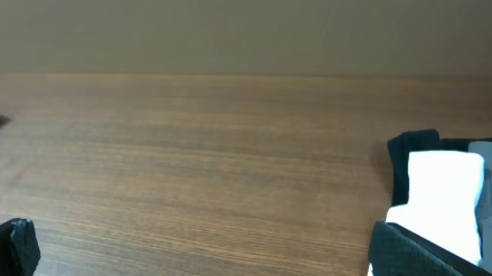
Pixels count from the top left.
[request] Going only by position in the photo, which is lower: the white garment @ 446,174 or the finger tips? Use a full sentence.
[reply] In the photo, the finger tips appear lower than the white garment @ 446,174.
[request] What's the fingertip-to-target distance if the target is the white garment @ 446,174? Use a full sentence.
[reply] Right now, the white garment @ 446,174 is 29.7 centimeters from the gripper tips.
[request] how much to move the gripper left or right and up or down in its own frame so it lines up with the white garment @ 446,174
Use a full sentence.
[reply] The gripper should go 20.6 centimeters to the right and 11.0 centimeters down.
